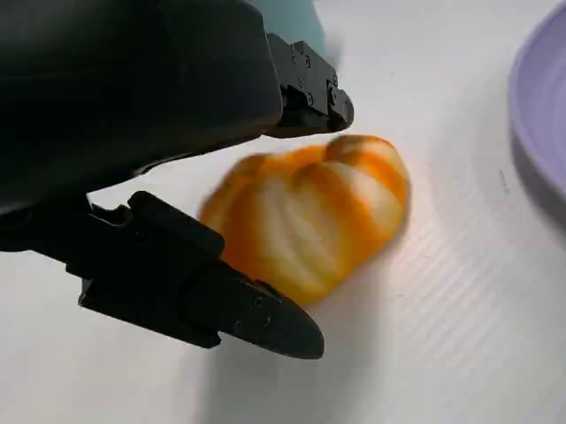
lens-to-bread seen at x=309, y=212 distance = 0.15 m
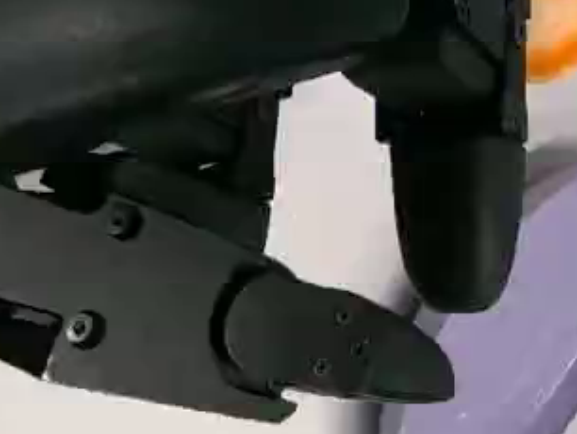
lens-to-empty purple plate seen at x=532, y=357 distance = 0.39 m
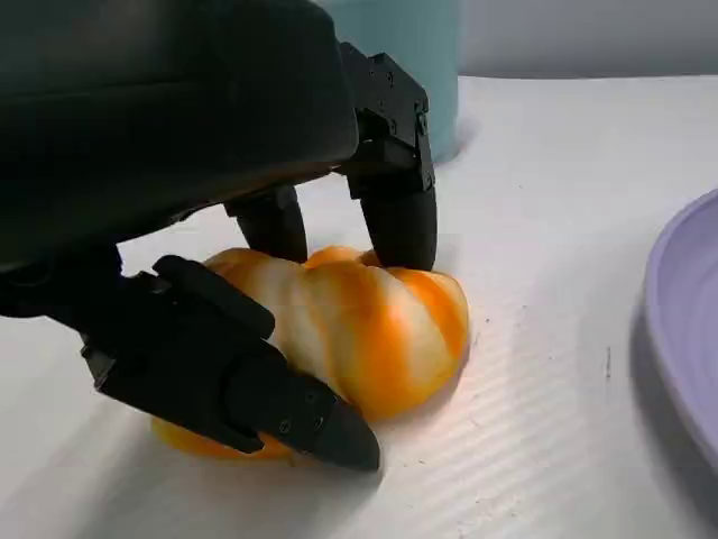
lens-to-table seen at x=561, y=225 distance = 0.19 m
